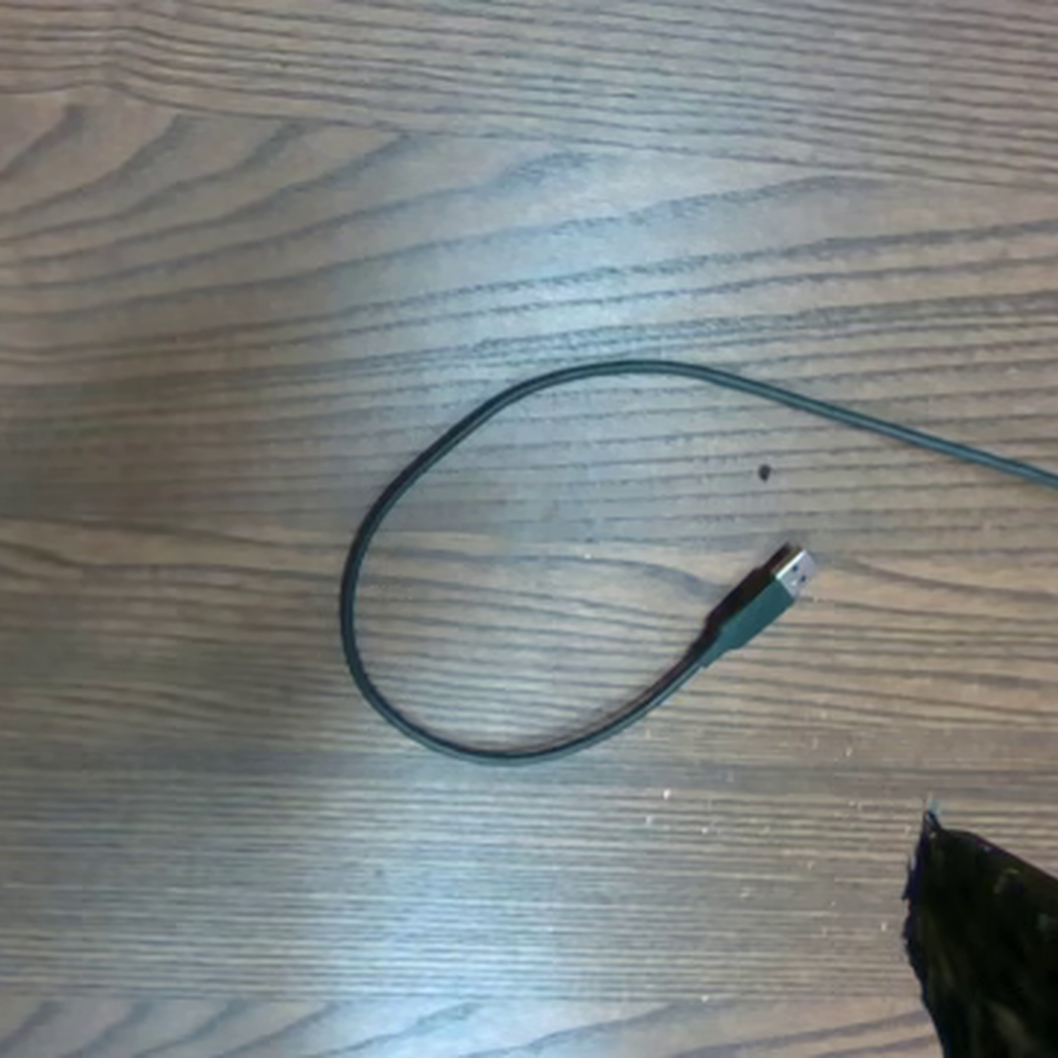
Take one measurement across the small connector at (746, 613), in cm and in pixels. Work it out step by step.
Real span ~ 5.0 cm
Endpoints: (700, 660), (808, 552)
Apparent span = sqrt((808 - 700)**2 + (660 - 552)**2) = 153 px
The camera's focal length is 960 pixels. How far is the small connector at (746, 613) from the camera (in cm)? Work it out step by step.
Depth = focal length * real span / apparent span = 960 * 5.0 / 153 = 31.4 cm
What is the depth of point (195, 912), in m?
0.316
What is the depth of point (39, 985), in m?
0.315
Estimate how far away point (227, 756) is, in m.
0.308
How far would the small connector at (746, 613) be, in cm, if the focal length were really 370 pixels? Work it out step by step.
Depth = focal length * real span / apparent span = 370 * 5.0 / 153 = 12.1 cm
